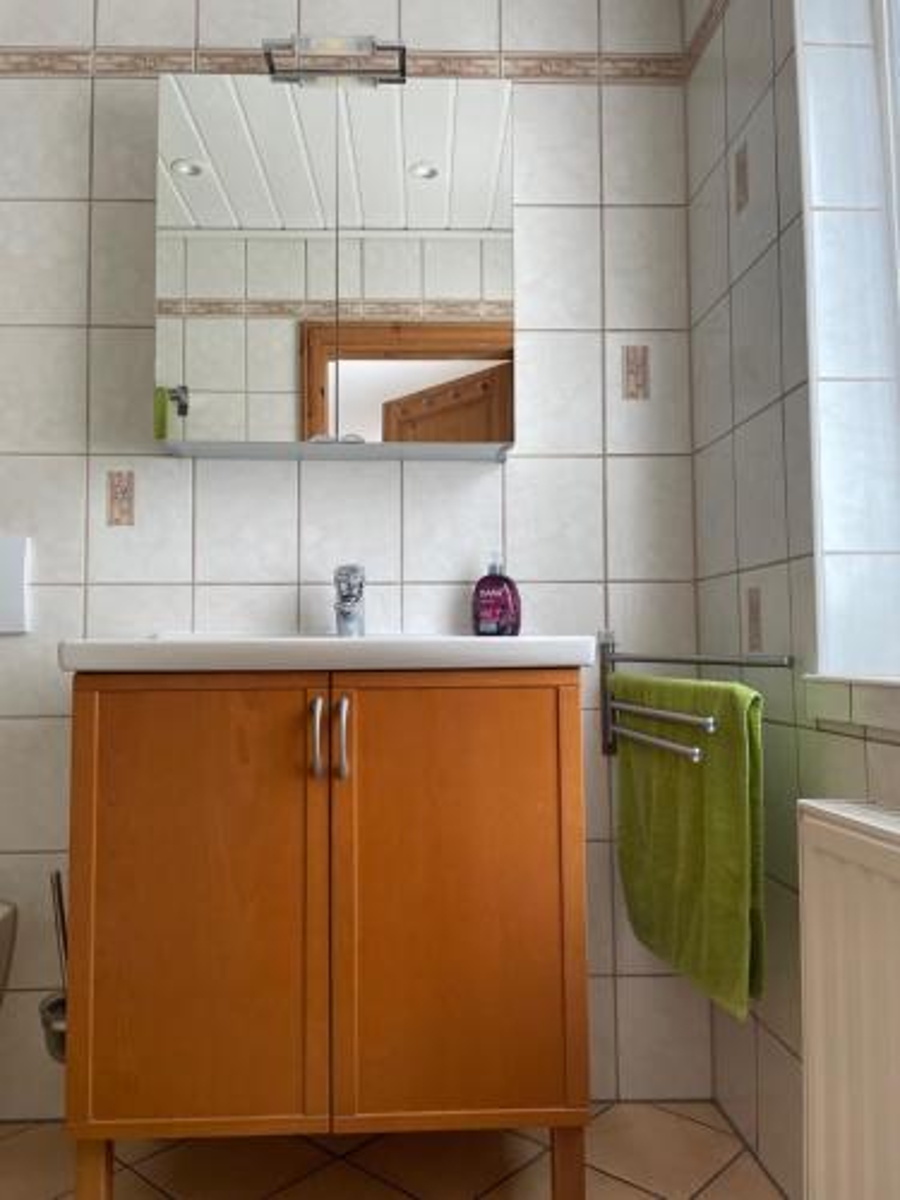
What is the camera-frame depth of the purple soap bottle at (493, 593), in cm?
162.1
